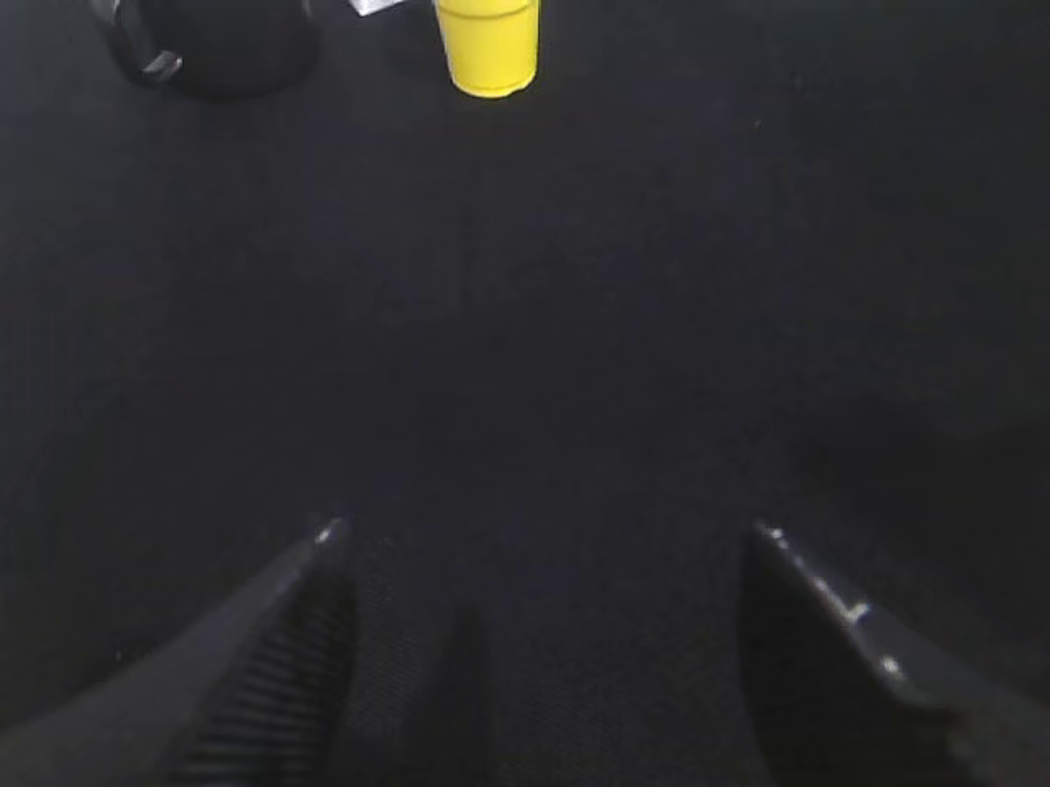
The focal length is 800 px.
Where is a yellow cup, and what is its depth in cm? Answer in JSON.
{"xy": [489, 36], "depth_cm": 40.6}
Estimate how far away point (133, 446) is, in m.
0.316
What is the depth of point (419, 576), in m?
0.281
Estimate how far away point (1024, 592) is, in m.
0.269
